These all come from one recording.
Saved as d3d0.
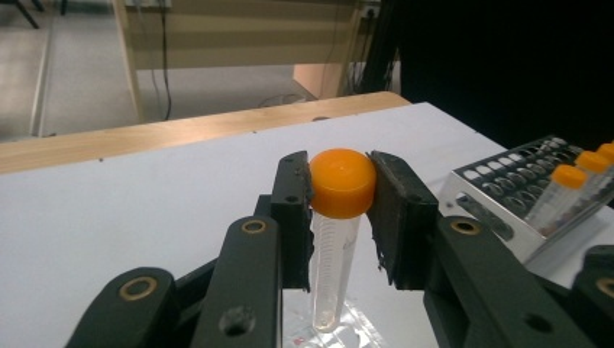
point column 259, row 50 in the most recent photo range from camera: 1.59 m
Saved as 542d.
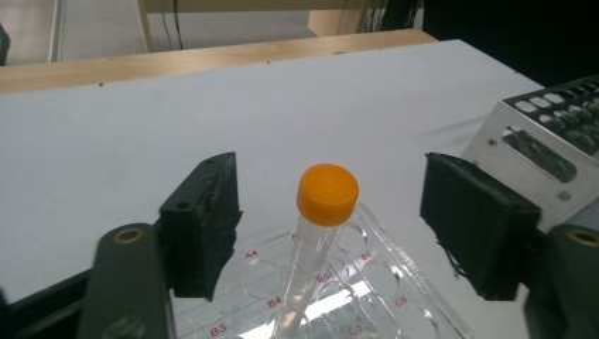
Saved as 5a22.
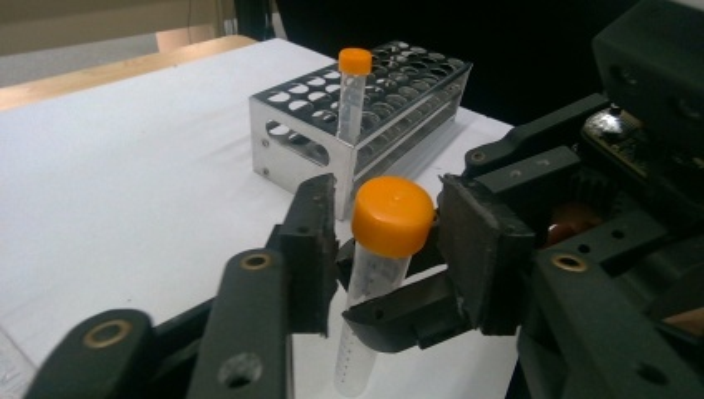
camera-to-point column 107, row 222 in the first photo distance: 0.30 m
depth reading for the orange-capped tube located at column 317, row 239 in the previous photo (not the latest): 0.12 m
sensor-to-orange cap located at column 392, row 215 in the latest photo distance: 0.09 m
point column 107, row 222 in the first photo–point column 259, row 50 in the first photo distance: 1.46 m
